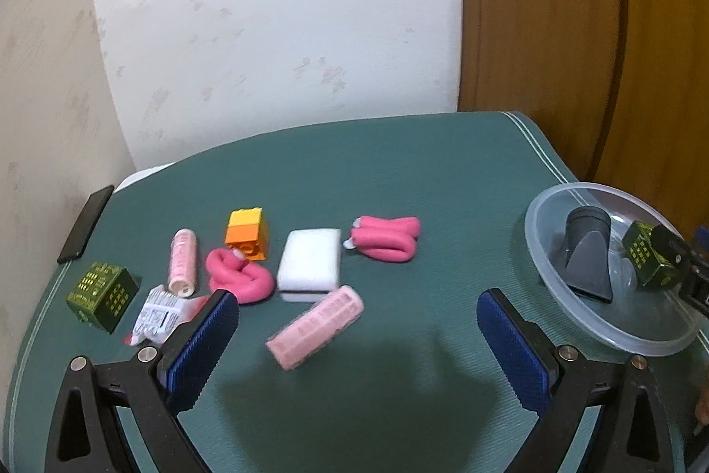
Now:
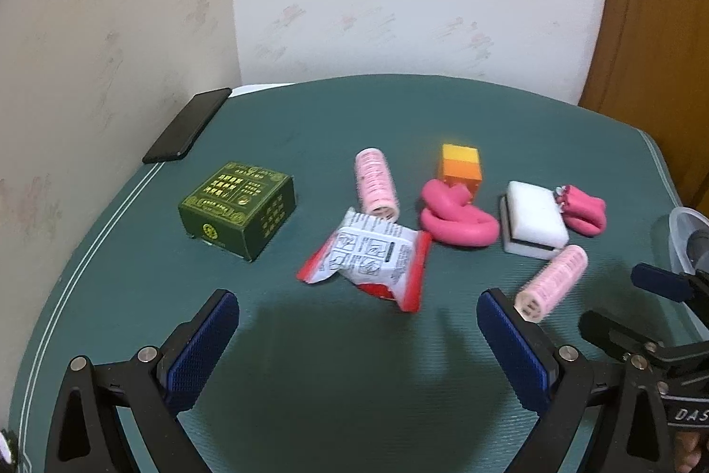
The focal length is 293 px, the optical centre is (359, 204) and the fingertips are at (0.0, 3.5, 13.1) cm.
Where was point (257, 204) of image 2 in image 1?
[102, 293]
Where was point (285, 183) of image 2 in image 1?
[120, 274]
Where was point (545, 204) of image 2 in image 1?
[317, 248]
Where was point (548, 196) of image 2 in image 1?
[329, 237]
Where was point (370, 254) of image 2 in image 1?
[153, 322]
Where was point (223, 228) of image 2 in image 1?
[86, 313]
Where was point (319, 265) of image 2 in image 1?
[132, 332]
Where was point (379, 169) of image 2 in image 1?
[181, 248]
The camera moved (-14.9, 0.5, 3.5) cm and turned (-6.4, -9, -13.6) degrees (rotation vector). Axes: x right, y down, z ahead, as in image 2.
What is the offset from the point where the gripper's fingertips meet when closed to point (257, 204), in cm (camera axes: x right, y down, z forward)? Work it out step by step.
Same point in image 1: (102, 293)
Lens distortion: too large to triangulate
Estimated depth ≈ 18.8 cm
Right of the camera ≈ -6.8 cm
Down from the camera ≈ 0.0 cm
Offset = (right, down, depth) - fingertips = (-6.8, 0.0, 18.8) - (0.0, 3.5, 13.1) = (-6.8, -3.5, 5.7) cm
Between the fingers? no
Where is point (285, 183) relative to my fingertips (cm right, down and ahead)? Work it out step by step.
Same point in image 1: (120, 274)
Lens distortion: too large to triangulate
Estimated depth ≈ 20.9 cm
Right of the camera = (x - centre x) × depth / focal length = (285 - 359) × 20.9 / 293 = -5.3 cm
Down from the camera = (y - centre y) × depth / focal length = (183 - 204) × 20.9 / 293 = -1.5 cm
Offset = (right, down, depth) - fingertips = (-5.3, -1.5, 20.9) - (0.0, 3.5, 13.1) = (-5.3, -5.0, 7.8) cm
Between the fingers? no
